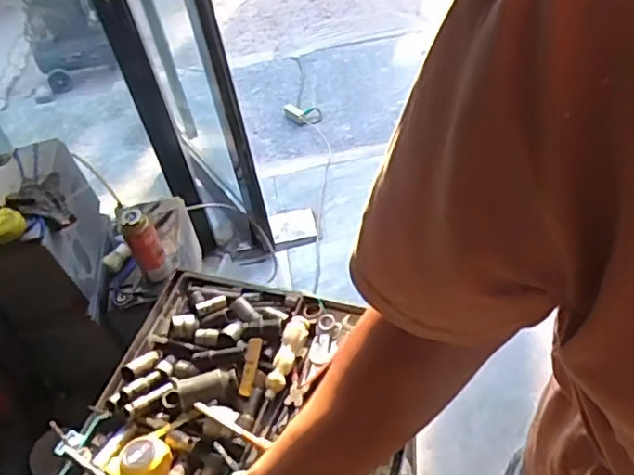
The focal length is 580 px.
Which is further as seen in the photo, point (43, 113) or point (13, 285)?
point (43, 113)

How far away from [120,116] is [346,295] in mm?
1360

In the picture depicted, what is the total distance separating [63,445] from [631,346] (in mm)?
721

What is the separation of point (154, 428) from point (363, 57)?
2282 millimetres

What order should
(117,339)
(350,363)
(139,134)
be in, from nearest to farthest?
(350,363)
(117,339)
(139,134)

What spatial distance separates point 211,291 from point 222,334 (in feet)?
0.290

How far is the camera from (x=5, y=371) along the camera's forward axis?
1.303m

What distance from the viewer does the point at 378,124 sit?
94.26 inches

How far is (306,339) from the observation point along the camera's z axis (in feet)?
2.753

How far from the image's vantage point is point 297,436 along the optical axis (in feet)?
1.443

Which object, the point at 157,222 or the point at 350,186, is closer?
the point at 157,222

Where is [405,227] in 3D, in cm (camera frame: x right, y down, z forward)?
(4.7, -0.5, 31.4)

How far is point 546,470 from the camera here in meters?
0.497

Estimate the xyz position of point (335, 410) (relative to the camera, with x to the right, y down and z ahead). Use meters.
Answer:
(0.014, 0.127, 0.430)

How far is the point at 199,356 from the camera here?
2.760ft

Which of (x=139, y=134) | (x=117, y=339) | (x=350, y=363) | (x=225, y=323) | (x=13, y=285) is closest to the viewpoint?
(x=350, y=363)

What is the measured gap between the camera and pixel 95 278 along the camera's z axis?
127.0 cm

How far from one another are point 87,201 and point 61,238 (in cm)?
19.5

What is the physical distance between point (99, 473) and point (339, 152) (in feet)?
5.625

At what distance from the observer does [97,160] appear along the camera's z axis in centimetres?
226.6

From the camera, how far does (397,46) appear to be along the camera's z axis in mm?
2754

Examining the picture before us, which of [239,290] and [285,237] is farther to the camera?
[285,237]

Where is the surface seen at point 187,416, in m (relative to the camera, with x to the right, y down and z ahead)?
(-0.170, 0.236, 0.770)
